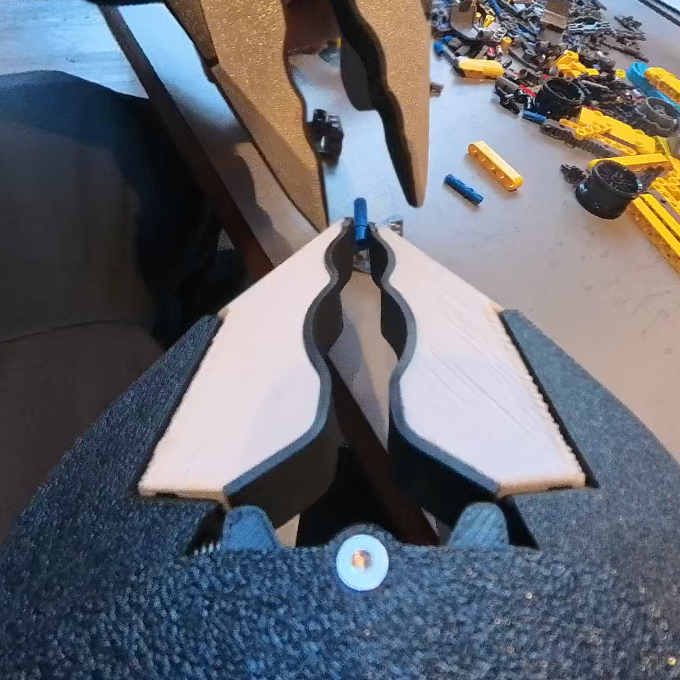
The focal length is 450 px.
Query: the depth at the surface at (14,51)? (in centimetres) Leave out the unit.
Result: 121.9
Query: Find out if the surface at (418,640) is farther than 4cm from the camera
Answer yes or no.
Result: yes
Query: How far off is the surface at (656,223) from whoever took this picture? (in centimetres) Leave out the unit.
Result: 24.5
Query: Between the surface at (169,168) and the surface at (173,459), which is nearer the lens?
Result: surface at (173,459)
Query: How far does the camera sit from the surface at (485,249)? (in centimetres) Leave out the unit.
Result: 22.1
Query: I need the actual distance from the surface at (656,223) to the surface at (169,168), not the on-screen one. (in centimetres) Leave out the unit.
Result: 33.0
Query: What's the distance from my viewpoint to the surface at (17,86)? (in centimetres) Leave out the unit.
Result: 31.4
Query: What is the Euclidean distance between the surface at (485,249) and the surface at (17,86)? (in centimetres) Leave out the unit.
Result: 34.7
